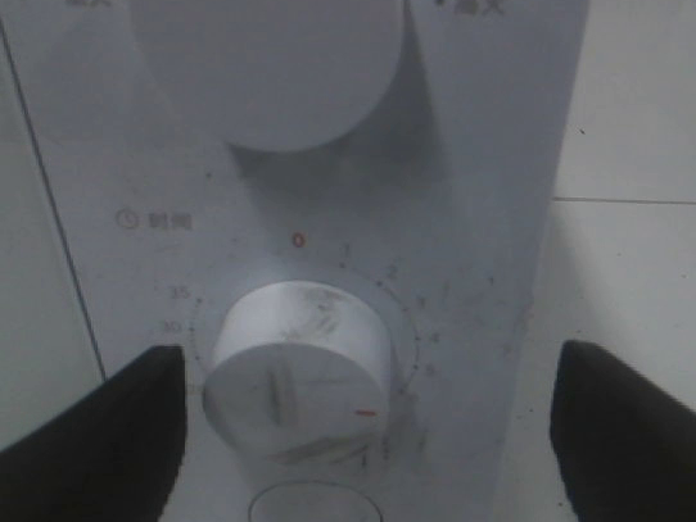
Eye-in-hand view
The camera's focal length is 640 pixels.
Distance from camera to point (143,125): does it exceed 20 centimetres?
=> no
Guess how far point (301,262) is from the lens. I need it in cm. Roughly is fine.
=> ~12 centimetres
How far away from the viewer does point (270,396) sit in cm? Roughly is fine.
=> ~12 centimetres
